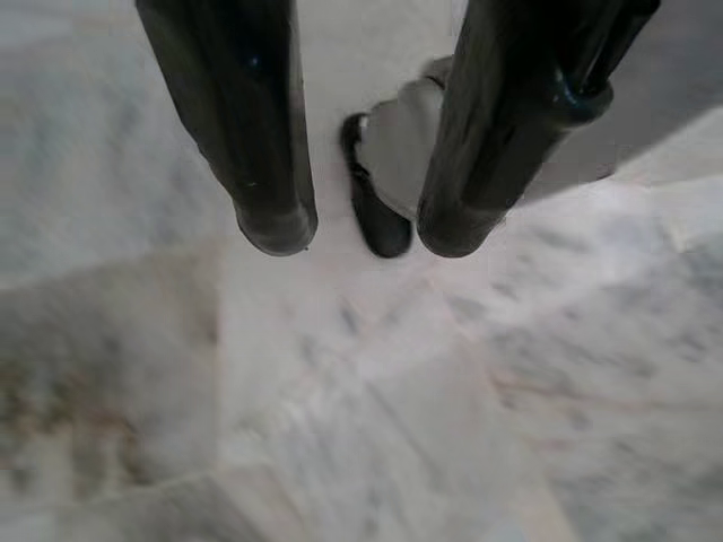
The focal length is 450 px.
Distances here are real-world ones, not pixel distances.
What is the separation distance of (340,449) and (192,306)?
0.926ft

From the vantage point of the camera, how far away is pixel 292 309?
611mm

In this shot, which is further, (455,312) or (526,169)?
(455,312)

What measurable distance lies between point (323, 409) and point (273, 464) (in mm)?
103

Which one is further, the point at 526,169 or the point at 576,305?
the point at 576,305

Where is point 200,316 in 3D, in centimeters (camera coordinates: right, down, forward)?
(-22.3, 6.5, 61.0)

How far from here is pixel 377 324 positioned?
24.11 inches

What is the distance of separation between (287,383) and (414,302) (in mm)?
205

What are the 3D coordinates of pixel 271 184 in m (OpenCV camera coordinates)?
(-0.014, -0.013, 0.070)

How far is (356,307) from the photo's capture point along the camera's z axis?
0.612 meters

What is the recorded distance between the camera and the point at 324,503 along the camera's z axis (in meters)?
0.618

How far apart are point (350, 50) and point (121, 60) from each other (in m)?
0.311

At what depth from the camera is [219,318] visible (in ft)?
2.004

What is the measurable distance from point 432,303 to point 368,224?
14.0 centimetres

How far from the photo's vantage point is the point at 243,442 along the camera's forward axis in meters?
0.615

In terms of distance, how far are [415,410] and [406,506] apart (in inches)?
5.33

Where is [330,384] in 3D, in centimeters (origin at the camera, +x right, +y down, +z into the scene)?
(-4.6, 15.8, 61.4)

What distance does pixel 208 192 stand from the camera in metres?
0.606

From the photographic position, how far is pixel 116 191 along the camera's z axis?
0.607 metres

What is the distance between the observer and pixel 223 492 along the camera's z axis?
2.024ft

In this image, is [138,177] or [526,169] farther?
[138,177]
